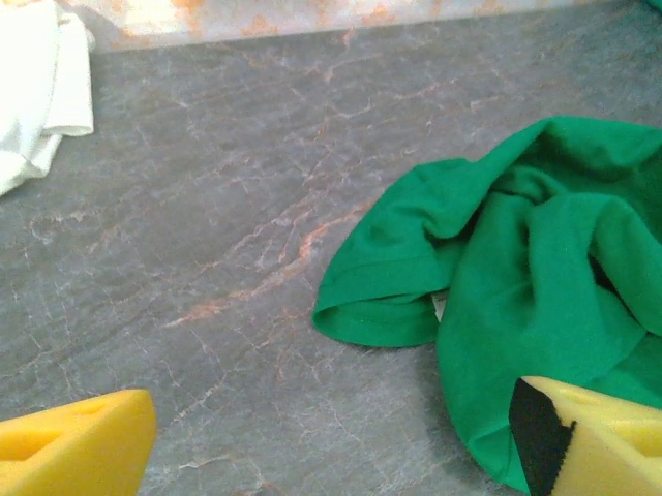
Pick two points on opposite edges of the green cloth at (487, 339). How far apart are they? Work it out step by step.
Physical size ≈ 16.0 cm
Edge pixels: (487, 155), (487, 469)
Size in pixels = 469 - 155 = 314 px
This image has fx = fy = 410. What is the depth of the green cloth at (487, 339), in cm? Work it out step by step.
Depth = focal length * physical size / size in pixels = 410 * 16.0 / 314 = 20.9 cm
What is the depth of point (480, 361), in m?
0.185
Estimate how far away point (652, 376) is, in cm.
21.0
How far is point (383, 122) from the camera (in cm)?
35.1
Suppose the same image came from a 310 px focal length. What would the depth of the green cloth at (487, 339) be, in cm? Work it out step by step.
Depth = focal length * physical size / size in pixels = 310 * 16.0 / 314 = 15.8 cm
